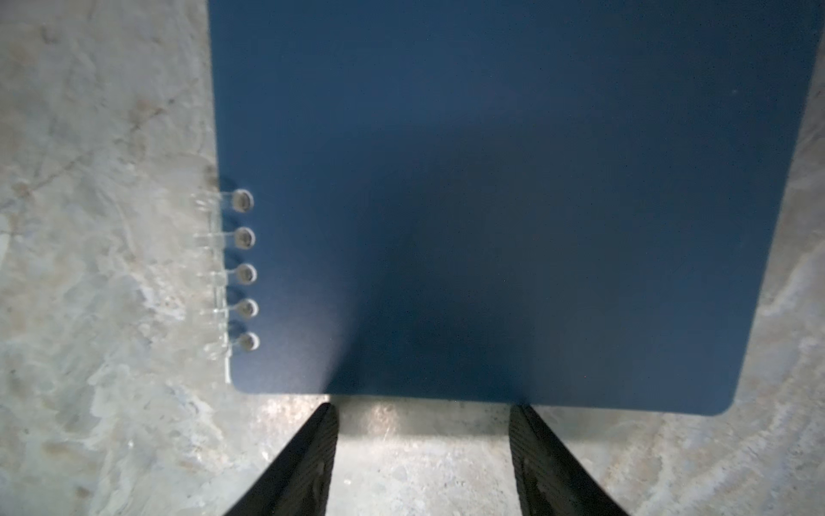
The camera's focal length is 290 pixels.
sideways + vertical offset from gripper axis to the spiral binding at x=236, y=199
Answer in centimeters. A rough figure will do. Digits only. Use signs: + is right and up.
[-6, 6]
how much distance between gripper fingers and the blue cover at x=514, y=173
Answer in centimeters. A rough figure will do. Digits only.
8
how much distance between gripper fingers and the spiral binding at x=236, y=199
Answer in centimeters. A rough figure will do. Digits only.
9
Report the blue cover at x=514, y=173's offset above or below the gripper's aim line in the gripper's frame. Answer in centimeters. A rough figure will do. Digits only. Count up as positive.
7
